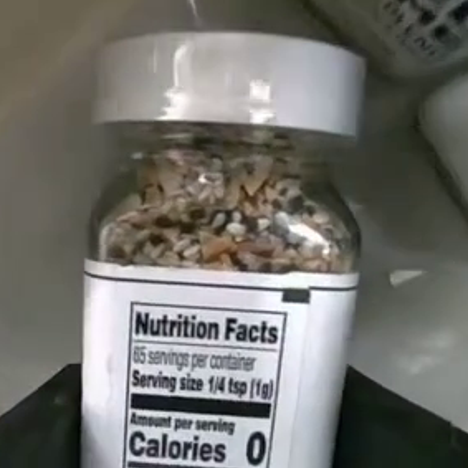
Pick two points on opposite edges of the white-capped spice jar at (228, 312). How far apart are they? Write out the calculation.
Physical size ≈ 4.2 cm
Edge pixels: (84, 308), (350, 316)
Size in pixels = sqrt((350 - 84)^2 + (316 - 308)^2) = 266 px
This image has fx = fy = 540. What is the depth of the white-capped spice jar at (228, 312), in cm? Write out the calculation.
Depth = focal length * physical size / size in pixels = 540 * 4.2 / 266 = 8.5 cm
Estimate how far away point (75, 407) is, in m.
0.09
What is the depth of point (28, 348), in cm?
13.9
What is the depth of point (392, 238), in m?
0.12
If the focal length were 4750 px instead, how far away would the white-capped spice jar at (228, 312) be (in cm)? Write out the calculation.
Depth = focal length * physical size / size in pixels = 4750 * 4.2 / 266 = 75.0 cm
